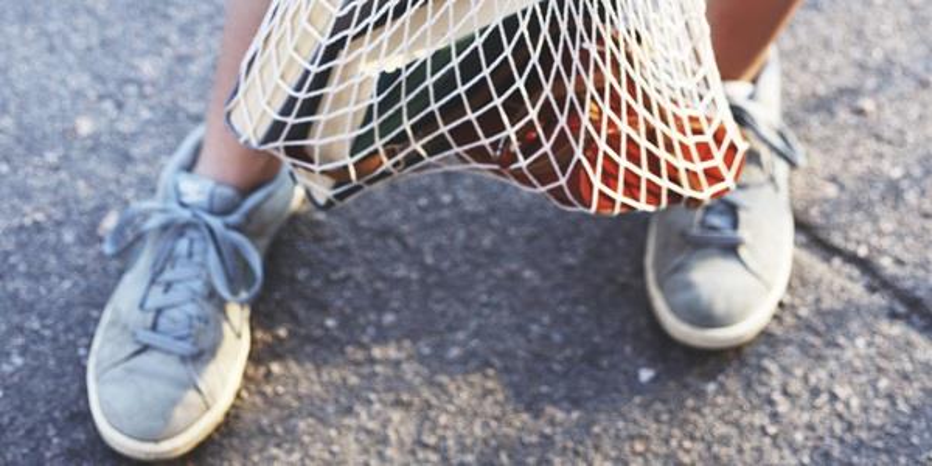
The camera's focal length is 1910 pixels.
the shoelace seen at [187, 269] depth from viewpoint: 139 centimetres.
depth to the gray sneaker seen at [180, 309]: 137 centimetres.
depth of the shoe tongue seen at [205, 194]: 139 centimetres.
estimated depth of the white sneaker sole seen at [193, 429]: 132 centimetres.
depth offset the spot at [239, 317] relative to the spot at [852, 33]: -31 centimetres.
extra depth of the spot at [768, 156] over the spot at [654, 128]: 24 centimetres.
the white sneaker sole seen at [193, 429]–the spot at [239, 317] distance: 11 centimetres.
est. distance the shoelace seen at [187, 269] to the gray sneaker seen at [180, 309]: 4 centimetres.
